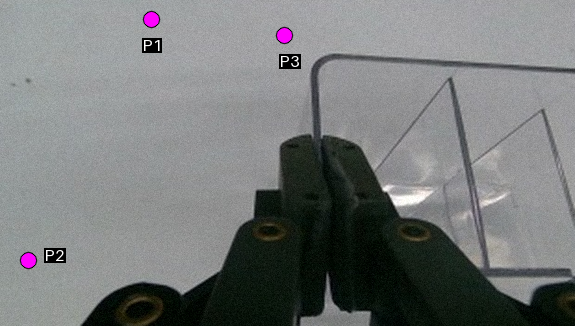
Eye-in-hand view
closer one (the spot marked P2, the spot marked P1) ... The spot marked P2.
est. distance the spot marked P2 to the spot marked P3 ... 189 millimeters.
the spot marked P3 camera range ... 256 millimeters.
